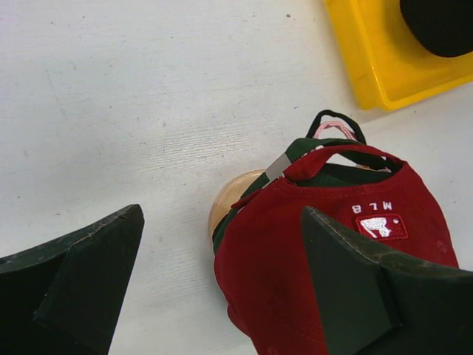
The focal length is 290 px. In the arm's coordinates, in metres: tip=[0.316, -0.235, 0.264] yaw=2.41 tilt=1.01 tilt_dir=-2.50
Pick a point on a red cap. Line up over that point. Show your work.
Red cap: pixel (261, 266)
Where the gripper would land: (175, 209)
Offset right in the image ≈ 0.034 m
Offset up in the image ≈ -0.034 m
Image right, in the arm's axes = (cos(yaw), sin(yaw)) = (cos(2.41), sin(2.41)) = (-0.744, 0.668)
Image up, in the arm's axes = (-sin(yaw), cos(yaw)) = (-0.668, -0.744)
Move = offset right × image right + offset up × image up = 0.034 × (-0.744, 0.668) + (-0.034) × (-0.668, -0.744) = (-0.003, 0.048) m
Goal = tip + move = (0.316, -0.235) + (-0.003, 0.048) = (0.313, -0.187) m
Distance to move = √((-0.003)² + 0.048²) = 0.048 m
Lined up to begin with (within 0.02 m)? 0.048 ≥ 0.02, so no
